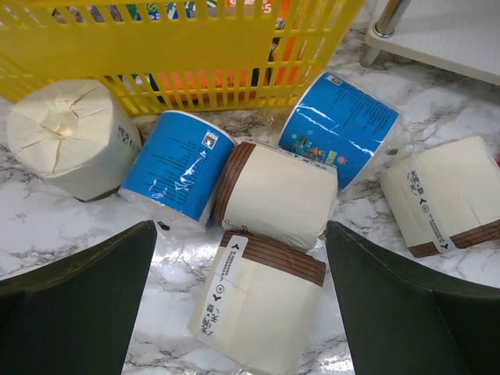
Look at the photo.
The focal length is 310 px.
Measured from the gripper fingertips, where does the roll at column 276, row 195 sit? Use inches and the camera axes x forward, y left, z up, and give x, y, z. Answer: (5.9, -1.2, 0.6)
